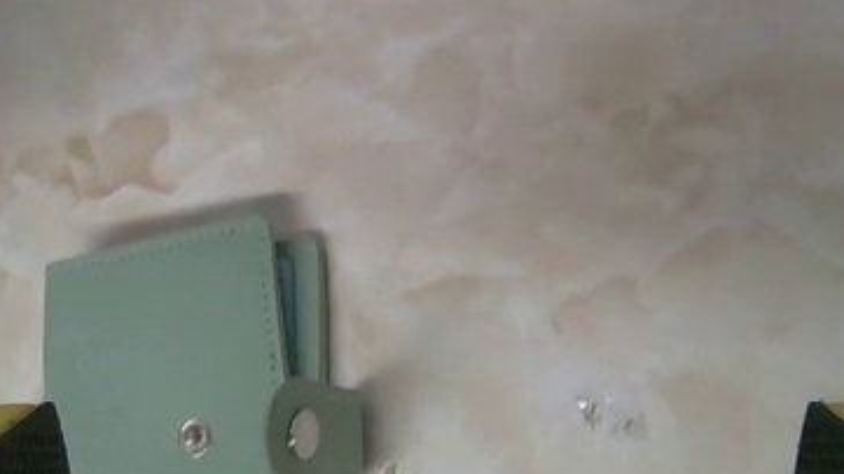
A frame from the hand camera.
1. Is the wallet at pixel <211, 437> found on the right side of the jaws from the camera's view?
No.
2. remaining end effector advance to the wallet at pixel <211, 437>? In mm, please.
98
